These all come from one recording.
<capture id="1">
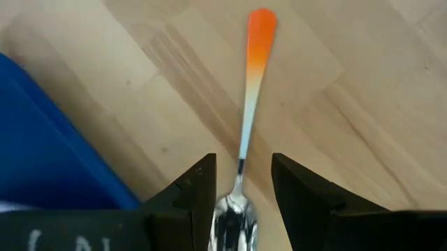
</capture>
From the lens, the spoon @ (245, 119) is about 14.6 cm away.
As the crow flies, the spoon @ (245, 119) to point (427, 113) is 11.3 cm.
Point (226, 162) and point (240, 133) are 2.1 cm apart.
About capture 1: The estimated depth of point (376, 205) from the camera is 6.1 cm.
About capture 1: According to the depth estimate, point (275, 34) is 14.4 cm from the camera.
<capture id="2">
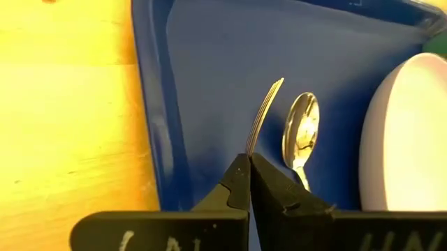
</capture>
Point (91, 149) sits 10.7 cm from the camera.
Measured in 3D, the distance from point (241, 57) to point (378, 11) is 19.4 cm.
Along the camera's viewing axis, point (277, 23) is 18.4 cm out.
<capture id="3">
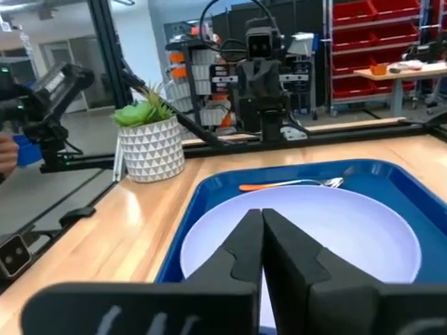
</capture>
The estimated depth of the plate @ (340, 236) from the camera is 36.0 cm.
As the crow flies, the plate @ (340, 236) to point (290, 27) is 423.8 cm.
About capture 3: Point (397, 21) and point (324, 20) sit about 91.6 cm from each other.
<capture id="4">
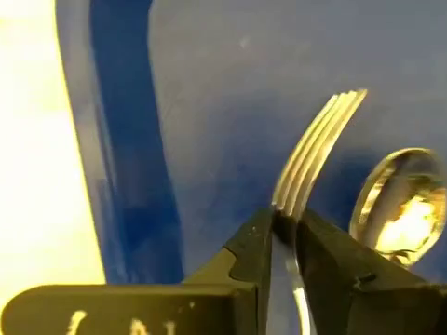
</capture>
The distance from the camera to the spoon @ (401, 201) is 9.2 cm.
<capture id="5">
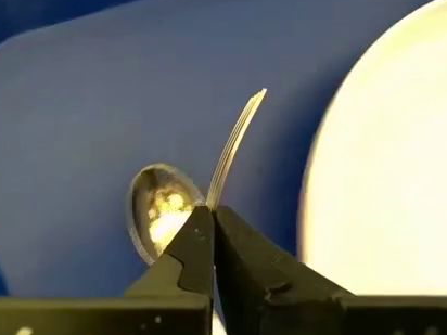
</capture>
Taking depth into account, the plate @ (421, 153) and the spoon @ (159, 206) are 14.5 cm apart.
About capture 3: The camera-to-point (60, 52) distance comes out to 367.9 cm.
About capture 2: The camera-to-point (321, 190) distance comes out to 17.6 cm.
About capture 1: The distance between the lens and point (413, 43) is 13.8 cm.
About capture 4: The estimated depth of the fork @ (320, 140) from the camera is 10.7 cm.
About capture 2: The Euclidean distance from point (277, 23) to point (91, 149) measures 16.2 cm.
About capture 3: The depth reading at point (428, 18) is 372.0 cm.
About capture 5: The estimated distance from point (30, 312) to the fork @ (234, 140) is 15.4 cm.
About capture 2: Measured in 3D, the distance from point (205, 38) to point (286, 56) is 7.2 cm.
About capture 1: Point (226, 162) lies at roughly 14.8 cm from the camera.
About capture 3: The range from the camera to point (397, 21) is 378.6 cm.
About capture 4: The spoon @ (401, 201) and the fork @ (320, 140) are 3.4 cm apart.
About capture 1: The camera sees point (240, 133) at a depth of 14.7 cm.
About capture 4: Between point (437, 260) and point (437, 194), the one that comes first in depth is point (437, 194).
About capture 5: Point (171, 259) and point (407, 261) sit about 16.0 cm from each other.
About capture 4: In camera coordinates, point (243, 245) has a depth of 7.3 cm.
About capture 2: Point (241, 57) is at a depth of 16.1 cm.
